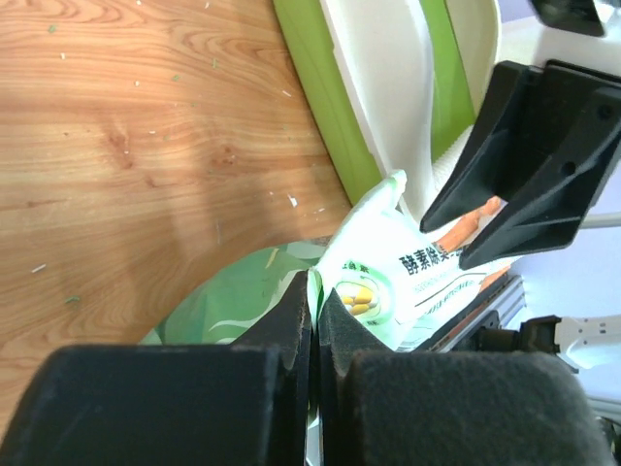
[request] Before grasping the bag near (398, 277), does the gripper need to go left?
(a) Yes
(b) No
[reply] (b)
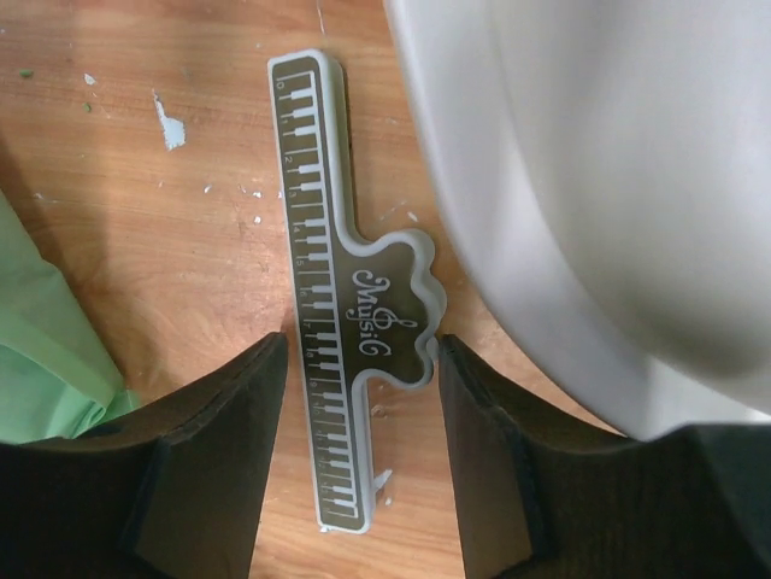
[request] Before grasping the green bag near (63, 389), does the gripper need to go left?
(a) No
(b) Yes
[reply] (b)
